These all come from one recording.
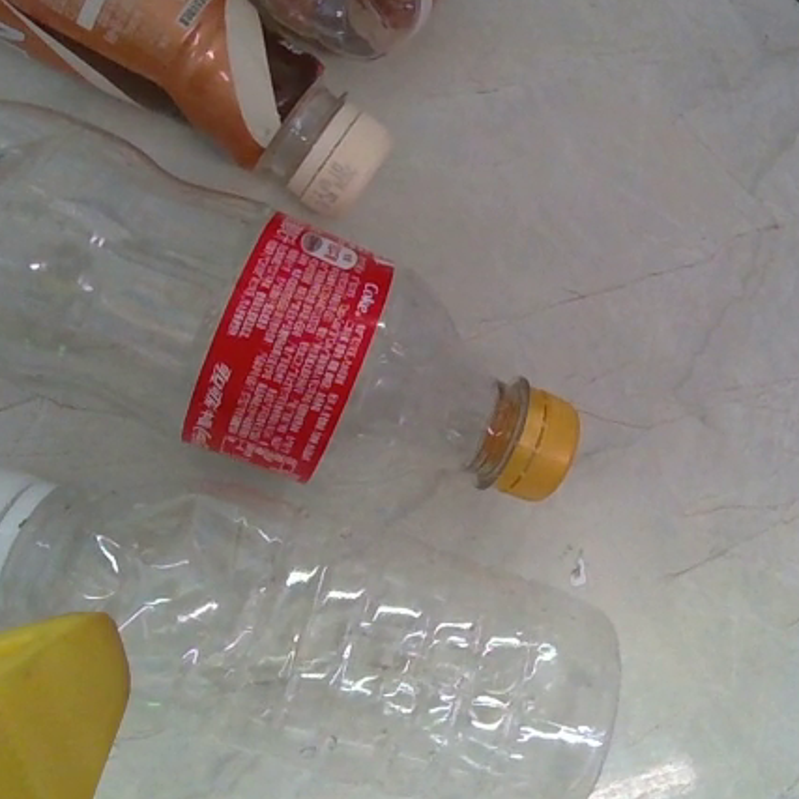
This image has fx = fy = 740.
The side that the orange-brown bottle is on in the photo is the left.
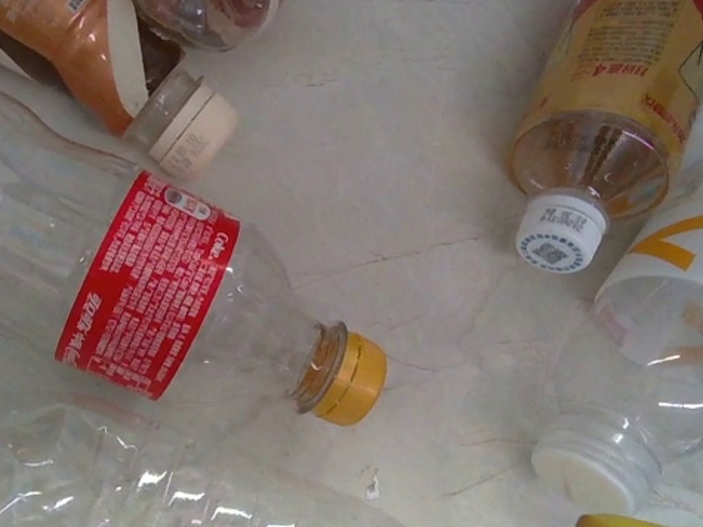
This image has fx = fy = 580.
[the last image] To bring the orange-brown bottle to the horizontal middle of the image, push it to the left.
